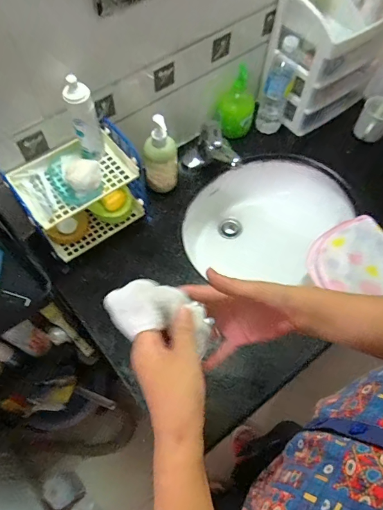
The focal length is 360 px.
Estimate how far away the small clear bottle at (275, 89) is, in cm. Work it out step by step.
Opposite edges: (286, 57), (263, 134)
Physical span ≈ 20.2 cm
Apparent span = √((286 - 263)² + (134 - 57)²) = 80 px
Distance = focal length · physical span / apparent span = 360 · 20.2 / 80 = 90.9 cm
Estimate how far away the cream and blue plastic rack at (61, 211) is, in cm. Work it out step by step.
Opposite edges: (32, 222), (136, 159)
Physical span ≈ 25.2 cm
Apparent span = √((136 - 32)² + (222 - 159)²) = 122 px
Distance = focal length · physical span / apparent span = 360 · 25.2 / 122 = 74.4 cm
